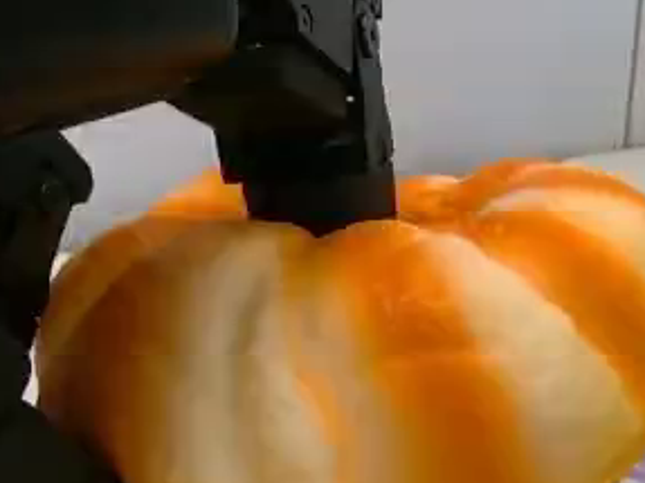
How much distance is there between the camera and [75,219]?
0.493 metres

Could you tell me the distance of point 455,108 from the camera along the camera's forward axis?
1.641ft

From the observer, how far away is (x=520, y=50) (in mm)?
490

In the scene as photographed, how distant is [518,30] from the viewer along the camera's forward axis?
485 millimetres

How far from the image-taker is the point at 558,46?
494 mm

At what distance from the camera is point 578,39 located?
0.494 m

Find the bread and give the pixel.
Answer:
[387,387]

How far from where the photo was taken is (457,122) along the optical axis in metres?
0.504
